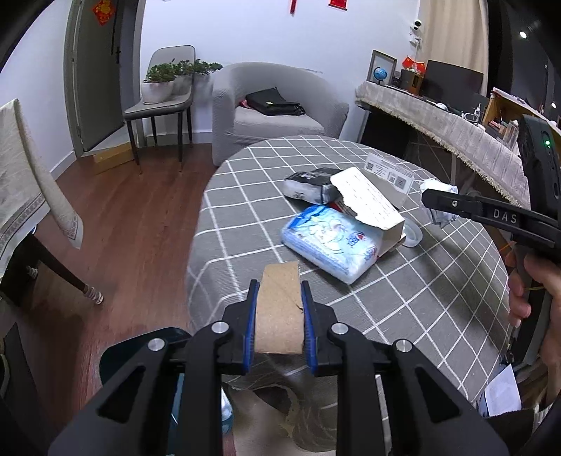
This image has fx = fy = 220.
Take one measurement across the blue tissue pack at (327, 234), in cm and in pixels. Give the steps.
True size: about 7.6 cm
Endpoints: (296, 216), (374, 263)
Size in pixels = sqrt((374 - 296)^2 + (263 - 216)^2) = 91 px
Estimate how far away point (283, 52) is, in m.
1.144
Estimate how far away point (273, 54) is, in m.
1.152
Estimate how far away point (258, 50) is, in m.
1.115
